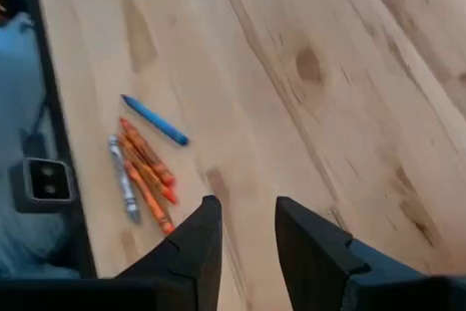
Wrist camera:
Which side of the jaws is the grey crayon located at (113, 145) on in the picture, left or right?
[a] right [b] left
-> b
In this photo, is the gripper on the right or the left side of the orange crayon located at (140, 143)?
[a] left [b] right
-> b
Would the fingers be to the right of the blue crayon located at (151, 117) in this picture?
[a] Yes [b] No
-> a
